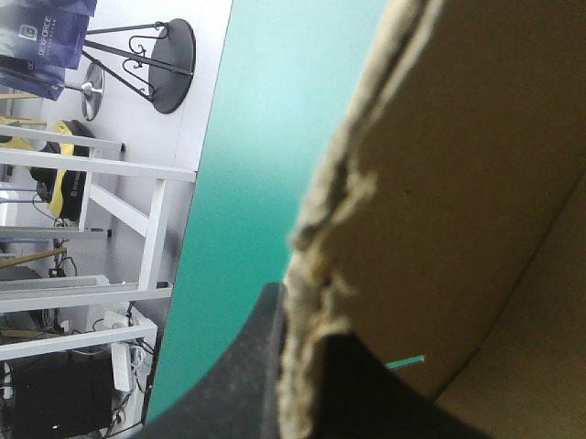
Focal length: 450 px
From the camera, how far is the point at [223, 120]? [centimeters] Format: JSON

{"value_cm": 52.4}

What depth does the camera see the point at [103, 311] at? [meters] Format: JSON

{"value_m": 2.346}

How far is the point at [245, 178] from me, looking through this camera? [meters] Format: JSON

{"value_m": 0.481}

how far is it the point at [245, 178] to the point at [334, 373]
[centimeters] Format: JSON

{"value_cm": 41.2}

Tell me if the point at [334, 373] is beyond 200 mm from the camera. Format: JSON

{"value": false}

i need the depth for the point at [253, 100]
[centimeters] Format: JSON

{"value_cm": 48.2}

